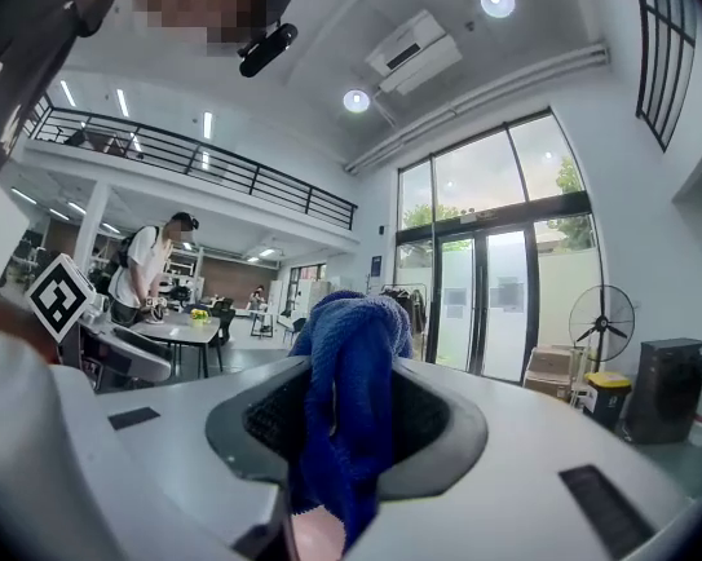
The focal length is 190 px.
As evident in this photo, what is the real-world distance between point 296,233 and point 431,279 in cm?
275.2

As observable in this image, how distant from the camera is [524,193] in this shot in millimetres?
2228

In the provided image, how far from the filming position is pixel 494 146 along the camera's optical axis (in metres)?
2.572

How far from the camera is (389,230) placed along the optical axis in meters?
3.983

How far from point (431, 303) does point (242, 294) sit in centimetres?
586.4

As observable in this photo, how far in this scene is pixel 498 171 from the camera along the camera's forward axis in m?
2.542

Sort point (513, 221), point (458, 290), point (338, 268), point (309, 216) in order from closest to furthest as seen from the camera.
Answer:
point (513, 221) < point (458, 290) < point (309, 216) < point (338, 268)

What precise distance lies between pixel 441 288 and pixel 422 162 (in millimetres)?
2863

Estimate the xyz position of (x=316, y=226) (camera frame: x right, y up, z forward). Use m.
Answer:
(-0.738, 1.126, 3.975)

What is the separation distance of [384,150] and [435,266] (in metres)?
2.947

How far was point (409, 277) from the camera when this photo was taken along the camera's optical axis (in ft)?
12.449

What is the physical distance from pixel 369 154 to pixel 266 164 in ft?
7.832

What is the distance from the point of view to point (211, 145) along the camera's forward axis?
2677 mm

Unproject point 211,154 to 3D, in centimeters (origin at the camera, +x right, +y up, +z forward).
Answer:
(-279.2, 244.8, 290.8)

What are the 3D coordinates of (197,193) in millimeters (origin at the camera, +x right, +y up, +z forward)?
(-2621, 1429, 2599)

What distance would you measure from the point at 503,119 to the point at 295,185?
439.7 cm

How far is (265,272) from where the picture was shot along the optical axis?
20.839ft

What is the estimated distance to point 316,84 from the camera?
10.285 ft

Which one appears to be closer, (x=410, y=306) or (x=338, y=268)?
(x=410, y=306)

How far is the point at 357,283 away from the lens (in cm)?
443.5

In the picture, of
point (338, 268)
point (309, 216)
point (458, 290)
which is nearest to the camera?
point (458, 290)

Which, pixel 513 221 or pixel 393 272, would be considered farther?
pixel 393 272

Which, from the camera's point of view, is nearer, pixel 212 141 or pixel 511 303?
pixel 511 303
